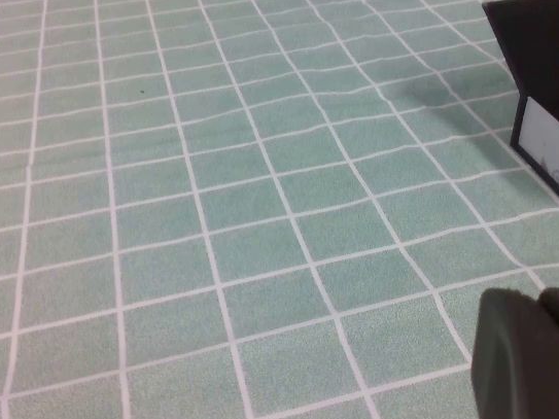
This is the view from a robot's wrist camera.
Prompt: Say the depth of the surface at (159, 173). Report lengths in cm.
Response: 39.5

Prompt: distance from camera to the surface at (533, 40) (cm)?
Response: 35.1

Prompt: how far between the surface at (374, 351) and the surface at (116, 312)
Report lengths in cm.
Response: 12.6

